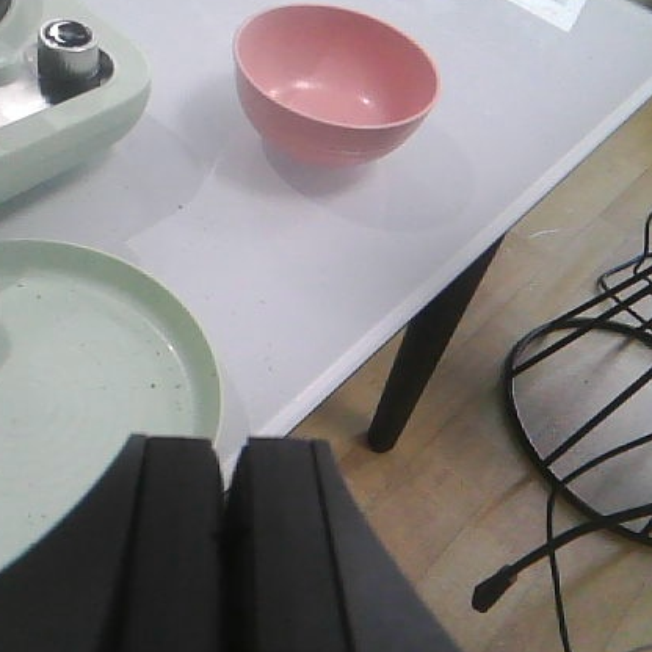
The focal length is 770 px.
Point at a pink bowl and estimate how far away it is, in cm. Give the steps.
Location: (334, 85)
Edge pixels: (237, 84), (438, 84)
Size in pixels = 438 - 237 = 201 px
Actual size ≈ 13.3 cm
Distance from the camera = focal length * actual size / size in pixels = 770 * 13.3 / 201 = 51.0 cm
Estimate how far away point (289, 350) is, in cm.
41.5
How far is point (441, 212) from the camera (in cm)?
50.9
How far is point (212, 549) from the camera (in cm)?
8.7
